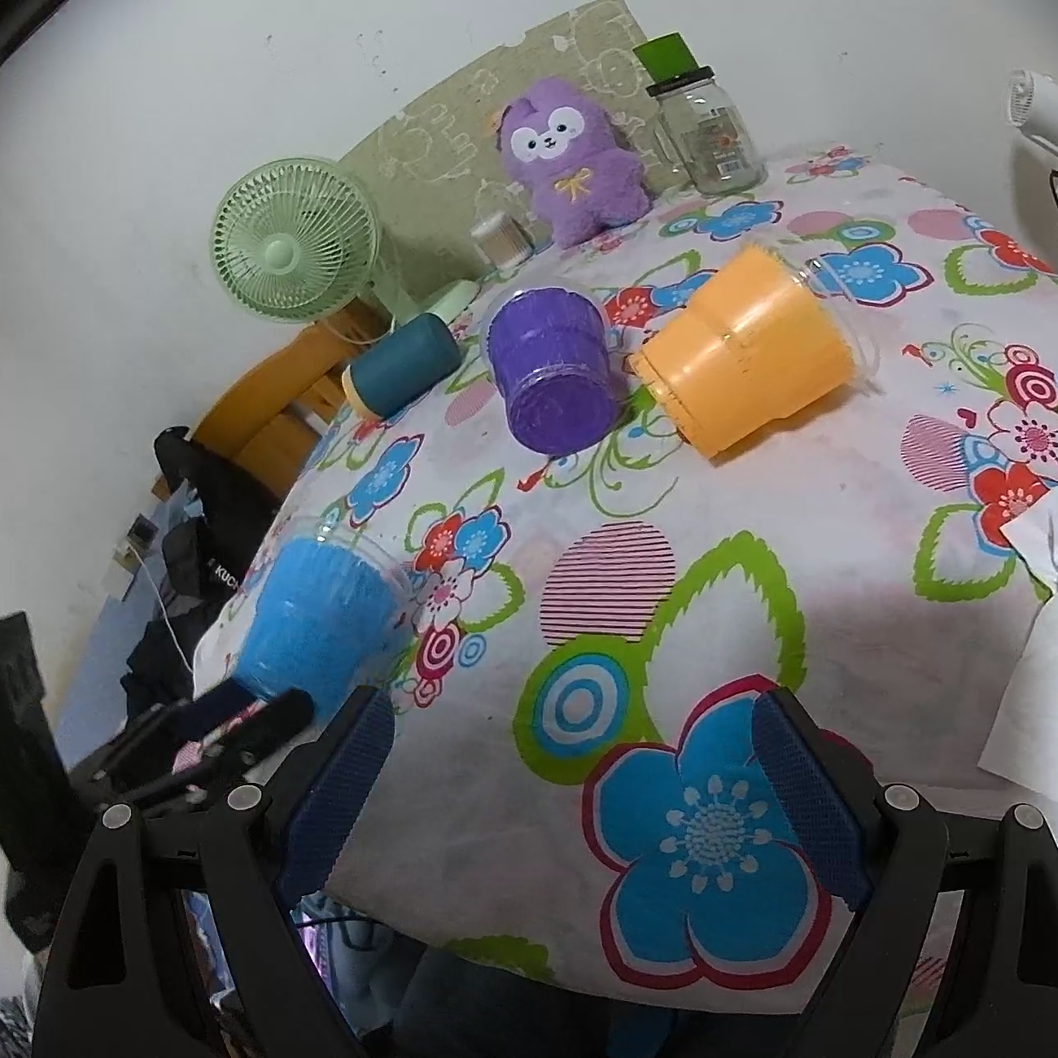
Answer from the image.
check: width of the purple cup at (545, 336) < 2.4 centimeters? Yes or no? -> No
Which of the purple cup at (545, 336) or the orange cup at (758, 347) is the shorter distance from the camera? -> The orange cup
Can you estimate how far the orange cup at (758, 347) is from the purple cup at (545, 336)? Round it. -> 11 centimeters
